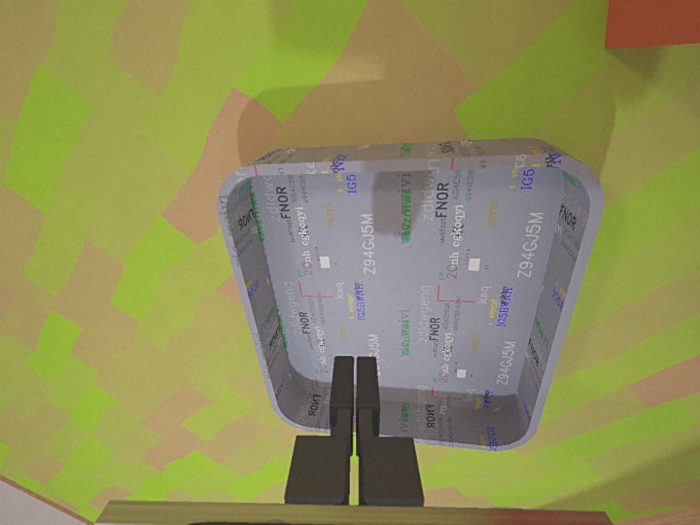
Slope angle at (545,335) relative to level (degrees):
90
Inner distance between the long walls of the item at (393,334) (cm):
14.1
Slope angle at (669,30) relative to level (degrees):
90
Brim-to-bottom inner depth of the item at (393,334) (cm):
2.5
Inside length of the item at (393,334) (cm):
15.8
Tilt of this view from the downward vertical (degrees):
32
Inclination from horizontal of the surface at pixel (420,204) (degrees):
0
